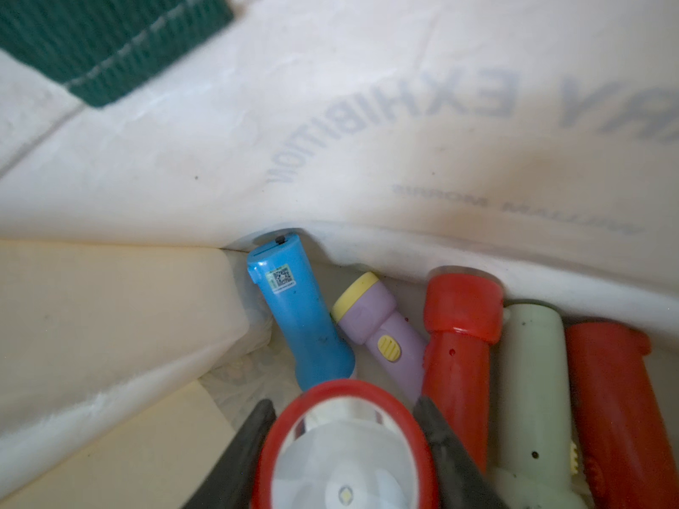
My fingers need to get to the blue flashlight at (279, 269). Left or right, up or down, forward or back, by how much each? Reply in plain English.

4.1 cm left, 0.1 cm up and 8.9 cm forward to get there.

